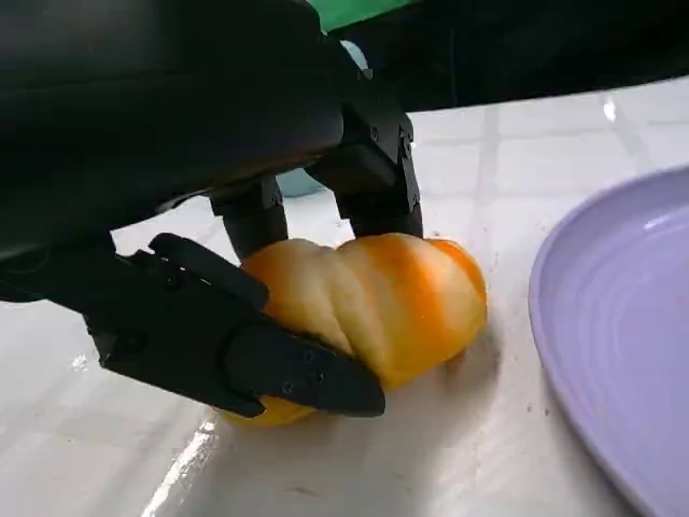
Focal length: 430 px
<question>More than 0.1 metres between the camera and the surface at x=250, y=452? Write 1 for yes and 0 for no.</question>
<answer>1</answer>
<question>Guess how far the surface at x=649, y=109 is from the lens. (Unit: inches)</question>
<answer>It's about 12.9 inches away.</answer>
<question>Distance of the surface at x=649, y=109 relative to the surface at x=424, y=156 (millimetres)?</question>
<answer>About 179 millimetres apart.</answer>
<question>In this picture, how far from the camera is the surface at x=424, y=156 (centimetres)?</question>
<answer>Approximately 33.8 centimetres.</answer>
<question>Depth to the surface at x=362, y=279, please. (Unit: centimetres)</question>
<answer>It's about 12.6 centimetres away.</answer>
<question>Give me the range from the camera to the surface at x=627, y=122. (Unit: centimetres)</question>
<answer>I'd estimate 31.5 centimetres.</answer>
